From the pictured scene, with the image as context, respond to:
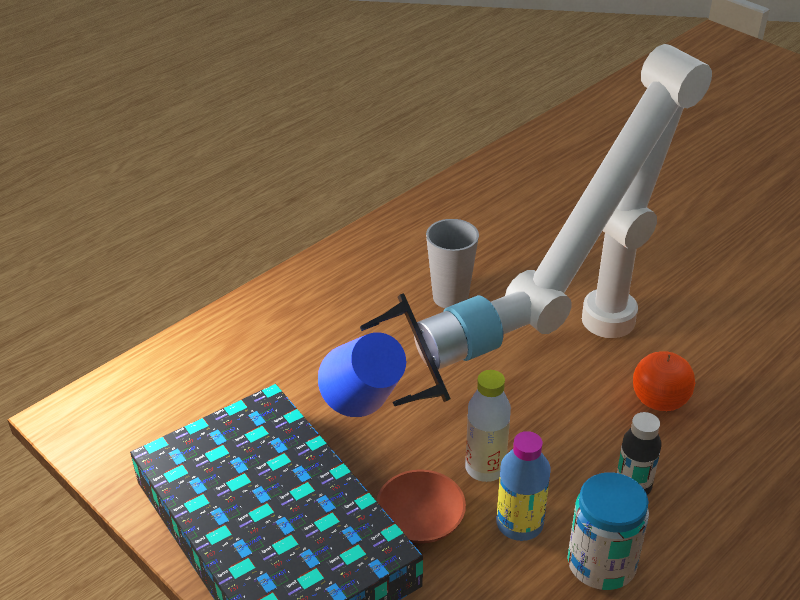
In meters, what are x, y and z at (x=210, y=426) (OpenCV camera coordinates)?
(-0.221, 0.148, 1.276)

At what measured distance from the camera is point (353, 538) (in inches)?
45.39

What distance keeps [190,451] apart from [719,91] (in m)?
1.21

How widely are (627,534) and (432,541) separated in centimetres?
21.5

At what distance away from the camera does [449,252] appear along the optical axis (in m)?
1.44

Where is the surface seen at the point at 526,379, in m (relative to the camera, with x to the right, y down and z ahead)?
(0.163, 0.103, 1.410)

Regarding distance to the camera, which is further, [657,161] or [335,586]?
[657,161]

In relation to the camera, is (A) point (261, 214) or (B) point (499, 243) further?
(A) point (261, 214)

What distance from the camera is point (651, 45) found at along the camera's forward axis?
357.6 cm

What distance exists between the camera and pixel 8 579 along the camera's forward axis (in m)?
2.03

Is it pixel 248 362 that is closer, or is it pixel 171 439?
pixel 171 439

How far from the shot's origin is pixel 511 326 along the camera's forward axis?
4.227 feet

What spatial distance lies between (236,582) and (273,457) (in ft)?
0.55

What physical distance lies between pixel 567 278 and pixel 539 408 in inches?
7.00

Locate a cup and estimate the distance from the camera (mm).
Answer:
(361, 374), 1176 mm

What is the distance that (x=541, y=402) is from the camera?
1.38 m

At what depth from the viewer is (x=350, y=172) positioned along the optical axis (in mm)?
3031

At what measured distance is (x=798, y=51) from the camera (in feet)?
11.60
